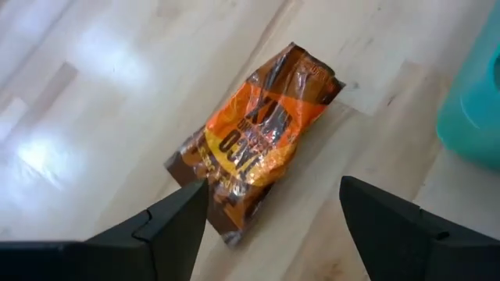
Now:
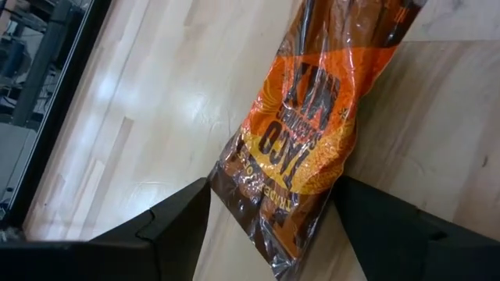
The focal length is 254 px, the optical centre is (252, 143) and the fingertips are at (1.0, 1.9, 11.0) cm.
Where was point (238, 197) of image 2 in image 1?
[193, 180]
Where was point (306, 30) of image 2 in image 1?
[275, 77]
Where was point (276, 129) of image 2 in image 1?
[236, 136]
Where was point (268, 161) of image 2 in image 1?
[225, 158]
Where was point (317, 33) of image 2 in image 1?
[282, 81]
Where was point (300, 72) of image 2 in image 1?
[263, 101]
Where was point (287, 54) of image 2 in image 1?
[255, 84]
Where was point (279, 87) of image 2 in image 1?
[243, 105]
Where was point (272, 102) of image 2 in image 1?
[236, 115]
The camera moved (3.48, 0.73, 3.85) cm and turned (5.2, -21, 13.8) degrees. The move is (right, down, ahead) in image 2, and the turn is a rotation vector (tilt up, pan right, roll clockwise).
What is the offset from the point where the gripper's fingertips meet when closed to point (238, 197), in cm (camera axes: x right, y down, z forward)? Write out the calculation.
In image 1: (193, 180)
Lens distortion: small
Without the rotation = (193, 180) rotated by (-5.2, 21, -13.8) degrees = (300, 205)
Parallax in x = 300 - 238 = 62 px
Pixels from centre = 300 - 252 = 48 px
Depth = (focal length · move right - pixels from centre · move ahead) / parallax = (254 · 3.48 - 48 · 3.85) / 62 = (883.92 - 184.8) / 62 = 699.12 / 62 = 11.3 cm
Right of the camera = (x - centre x) · depth / focal length = (238 - 252) · 11.3 / 254 = -0.6 cm
Down from the camera = (y - centre y) · depth / focal length = (197 - 143) · 11.3 / 254 = 2.4 cm
Offset = (right, down, depth) - fingertips = (-0.6, 2.4, 11.3) - (1.0, 1.9, 11.0) = (-1.6, 0.5, 0.3) cm
Between the fingers? yes
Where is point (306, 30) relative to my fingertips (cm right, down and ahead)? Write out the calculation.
In image 1: (275, 77)
Lens distortion: small
Without the rotation = (275, 77) rotated by (-5.2, 21, -13.8) degrees = (358, 80)
Parallax in x = 358 - 306 = 52 px
Pixels from centre = 358 - 252 = 106 px
Depth = (focal length · move right - pixels from centre · move ahead) / parallax = (254 · 3.48 - 106 · 3.85) / 52 = (883.92 - 408.1) / 52 = 475.82 / 52 = 9.2 cm
Right of the camera = (x - centre x) · depth / focal length = (306 - 252) · 9.2 / 254 = 2.0 cm
Down from the camera = (y - centre y) · depth / focal length = (30 - 143) · 9.2 / 254 = -4.1 cm
Offset = (right, down, depth) - fingertips = (2.0, -4.1, 9.2) - (1.0, 1.9, 11.0) = (1.0, -6.0, -1.8) cm
Between the fingers? no
